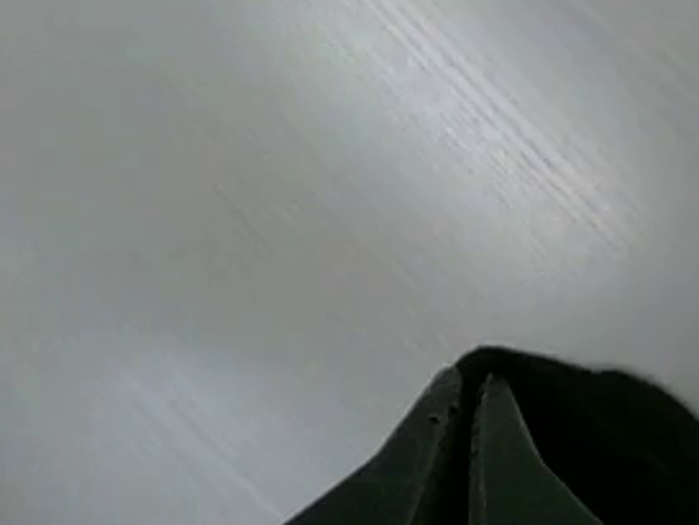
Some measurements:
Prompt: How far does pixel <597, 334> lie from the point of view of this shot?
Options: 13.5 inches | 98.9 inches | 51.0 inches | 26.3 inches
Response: 13.5 inches

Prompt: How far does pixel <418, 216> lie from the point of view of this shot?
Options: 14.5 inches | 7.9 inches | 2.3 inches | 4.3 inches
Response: 14.5 inches

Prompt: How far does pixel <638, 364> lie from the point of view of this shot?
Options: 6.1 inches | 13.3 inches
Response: 13.3 inches

